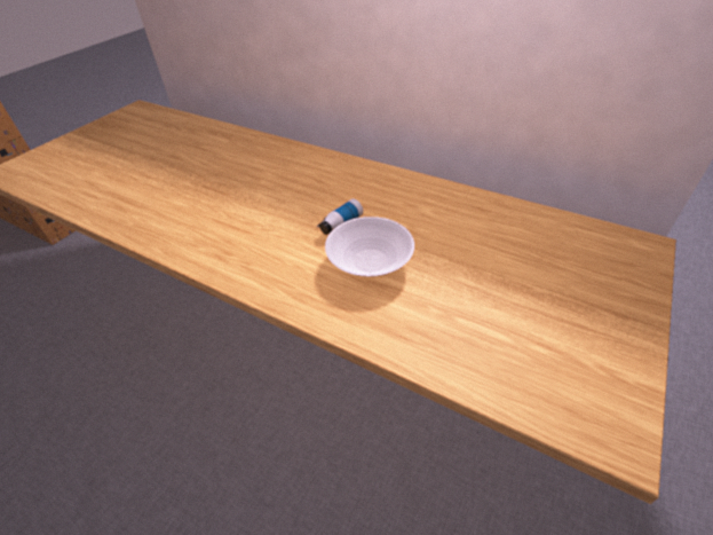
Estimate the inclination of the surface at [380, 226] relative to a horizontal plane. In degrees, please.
47°
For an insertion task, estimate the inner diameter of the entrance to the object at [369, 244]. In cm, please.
17.6 cm
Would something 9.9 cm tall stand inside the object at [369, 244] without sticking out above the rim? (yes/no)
no
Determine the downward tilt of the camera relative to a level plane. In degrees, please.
44°
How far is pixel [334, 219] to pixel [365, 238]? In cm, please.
8.6 cm
